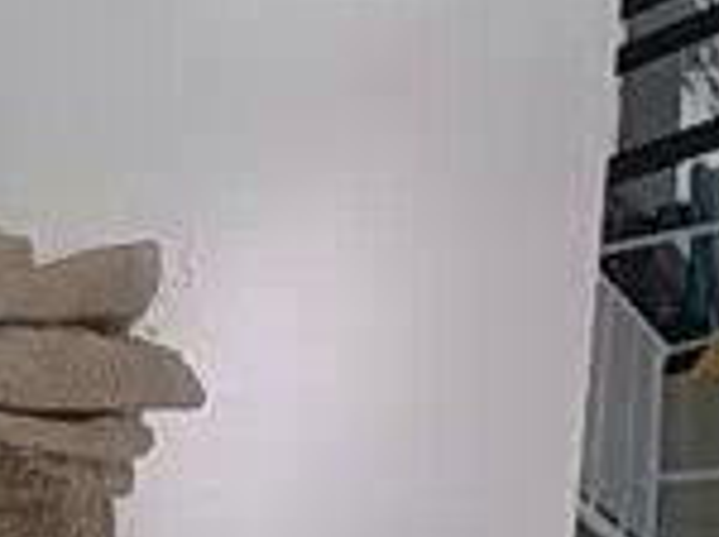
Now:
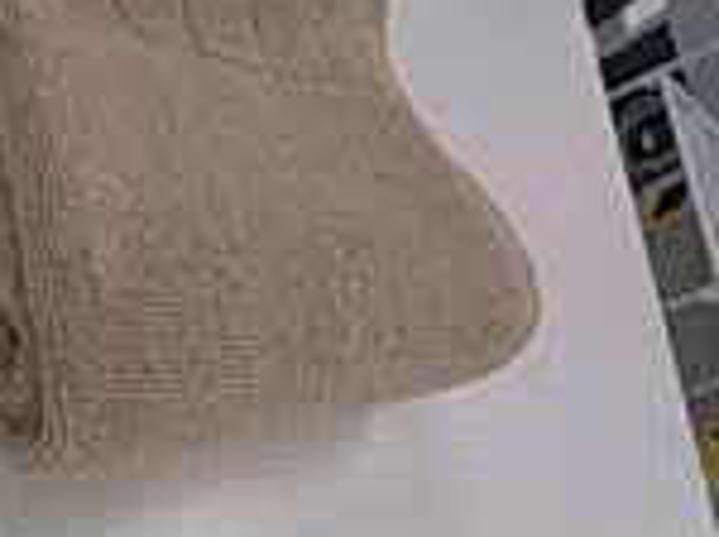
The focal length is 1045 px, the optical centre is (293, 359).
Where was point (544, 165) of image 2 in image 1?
[443, 499]
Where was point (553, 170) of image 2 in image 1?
[457, 503]
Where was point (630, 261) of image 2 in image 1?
out of view
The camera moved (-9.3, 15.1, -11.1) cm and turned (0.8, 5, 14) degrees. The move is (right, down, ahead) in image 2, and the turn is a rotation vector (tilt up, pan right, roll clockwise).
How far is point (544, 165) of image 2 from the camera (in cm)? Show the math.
Match in image 1: (443, 499)
Lens distortion: small
With the camera's turn undone = (443, 499) rotated by (-0.8, -5, -14) degrees = (383, 483)
Shift in y = 483 - 165 = 318 px
Pixels from centre = 483 - 359 = 124 px
Depth = (focal length * move down - pixels from centre * move ahead) / shift = (1045 * 15.1 - 124 * (-11.1)) / 318 = (15779.5 - (-1376.4)) / 318 = 17155.9 / 318 = 53.9 cm
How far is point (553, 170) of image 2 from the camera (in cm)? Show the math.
Match in image 1: (457, 503)
Lens distortion: small
With the camera's turn undone = (457, 503) rotated by (-0.8, -5, -14) degrees = (397, 484)
Shift in y = 484 - 170 = 314 px
Pixels from centre = 484 - 359 = 125 px
Depth = (focal length * move down - pixels from centre * move ahead) / shift = (1045 * 15.1 - 125 * (-11.1)) / 314 = (15779.5 - (-1387.5)) / 314 = 17167 / 314 = 54.7 cm
